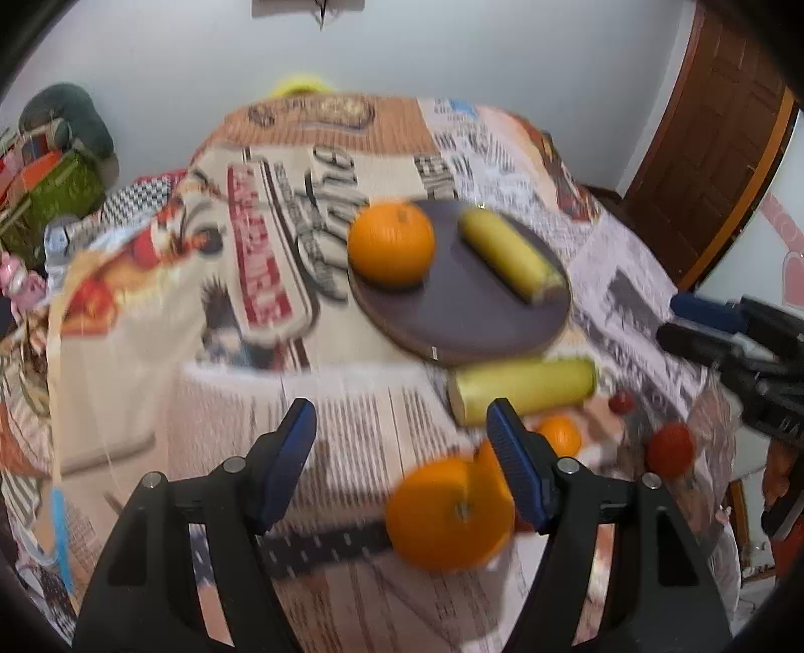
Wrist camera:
teleop here, will the orange at <392, 239> fit between the pads at 3 cm open?
Nope.
I want to know how far the orange at <392, 239> is from the camera.
20.3 cm or so.
Give me the depth of the dark round plate.
Its depth is about 23.3 cm.
